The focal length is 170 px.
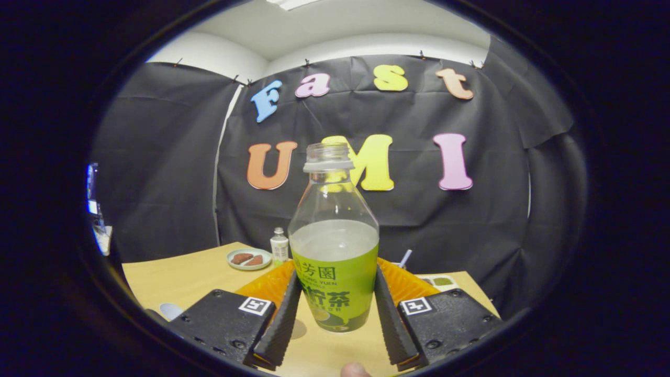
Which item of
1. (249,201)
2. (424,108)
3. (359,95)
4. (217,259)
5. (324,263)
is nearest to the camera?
(324,263)

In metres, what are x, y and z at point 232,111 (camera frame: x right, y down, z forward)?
(-0.814, -0.694, 0.932)

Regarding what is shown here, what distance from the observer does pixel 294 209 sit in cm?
75.0

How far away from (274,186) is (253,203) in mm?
170

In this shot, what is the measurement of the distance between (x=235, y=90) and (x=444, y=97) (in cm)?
144.0

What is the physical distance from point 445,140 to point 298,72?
102.0cm

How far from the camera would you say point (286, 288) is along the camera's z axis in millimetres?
84

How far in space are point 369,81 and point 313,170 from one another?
887 mm

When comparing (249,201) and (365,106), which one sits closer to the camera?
(365,106)

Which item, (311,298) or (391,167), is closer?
(311,298)

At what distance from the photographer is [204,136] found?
30.18 inches

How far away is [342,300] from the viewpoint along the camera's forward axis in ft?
0.29

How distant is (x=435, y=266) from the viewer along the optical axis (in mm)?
565

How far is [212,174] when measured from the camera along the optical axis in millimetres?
858

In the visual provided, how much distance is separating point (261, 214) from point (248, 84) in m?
1.21

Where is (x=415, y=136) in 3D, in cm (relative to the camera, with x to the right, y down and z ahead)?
(32.3, -27.0, 62.8)

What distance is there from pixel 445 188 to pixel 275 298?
68.3cm

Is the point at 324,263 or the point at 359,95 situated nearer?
the point at 324,263

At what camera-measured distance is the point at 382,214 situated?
2.137ft

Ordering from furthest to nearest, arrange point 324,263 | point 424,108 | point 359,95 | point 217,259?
point 359,95
point 424,108
point 217,259
point 324,263

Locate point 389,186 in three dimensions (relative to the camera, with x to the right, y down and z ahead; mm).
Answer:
(199, -24, 655)

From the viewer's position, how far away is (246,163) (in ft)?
2.79

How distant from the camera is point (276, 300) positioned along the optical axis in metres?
0.07
